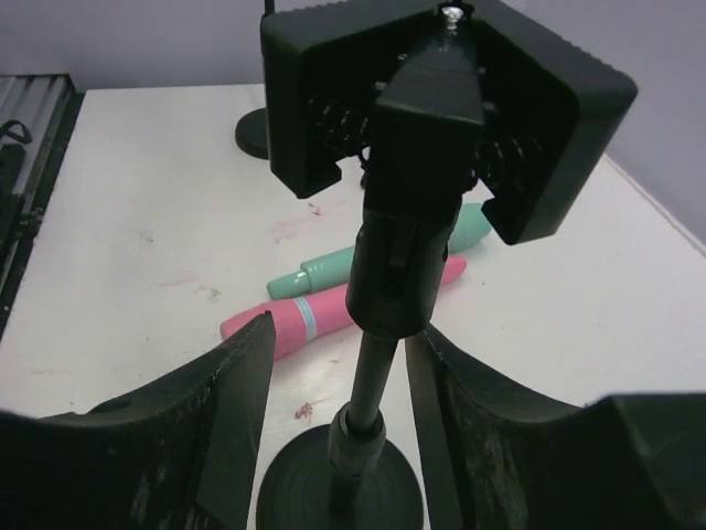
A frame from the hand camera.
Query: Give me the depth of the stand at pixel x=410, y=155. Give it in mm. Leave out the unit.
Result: 61
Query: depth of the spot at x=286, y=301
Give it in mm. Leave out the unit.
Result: 354
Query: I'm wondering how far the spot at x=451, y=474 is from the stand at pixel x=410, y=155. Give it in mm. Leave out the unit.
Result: 53
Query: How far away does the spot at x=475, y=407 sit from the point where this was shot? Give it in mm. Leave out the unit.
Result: 71
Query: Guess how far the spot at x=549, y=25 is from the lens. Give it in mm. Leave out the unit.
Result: 697
